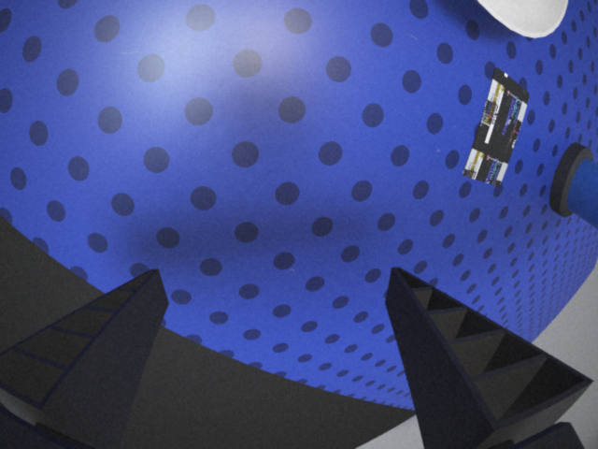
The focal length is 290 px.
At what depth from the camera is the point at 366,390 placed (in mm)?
319

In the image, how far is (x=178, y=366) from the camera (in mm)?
1501

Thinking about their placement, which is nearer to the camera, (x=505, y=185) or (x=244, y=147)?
(x=244, y=147)

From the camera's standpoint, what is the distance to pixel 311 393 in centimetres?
203.9

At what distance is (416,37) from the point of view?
128 millimetres

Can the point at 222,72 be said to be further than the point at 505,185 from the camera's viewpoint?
No

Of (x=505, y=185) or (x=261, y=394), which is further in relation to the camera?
(x=261, y=394)

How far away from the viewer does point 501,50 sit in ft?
0.46

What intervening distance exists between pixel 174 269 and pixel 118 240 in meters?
0.04

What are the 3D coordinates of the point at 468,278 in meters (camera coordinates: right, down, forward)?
(0.172, 0.054, 0.252)

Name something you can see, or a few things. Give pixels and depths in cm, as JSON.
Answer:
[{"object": "card", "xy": [497, 130], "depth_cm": 17.2}]

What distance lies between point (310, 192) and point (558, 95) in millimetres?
260

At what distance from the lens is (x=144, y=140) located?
0.402 ft

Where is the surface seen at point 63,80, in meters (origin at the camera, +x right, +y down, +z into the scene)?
(-0.115, -0.070, 0.094)

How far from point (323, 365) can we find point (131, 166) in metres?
0.24

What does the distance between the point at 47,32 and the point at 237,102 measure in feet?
0.36

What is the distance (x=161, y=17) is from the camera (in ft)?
0.32

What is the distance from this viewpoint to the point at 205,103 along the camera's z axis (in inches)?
4.83
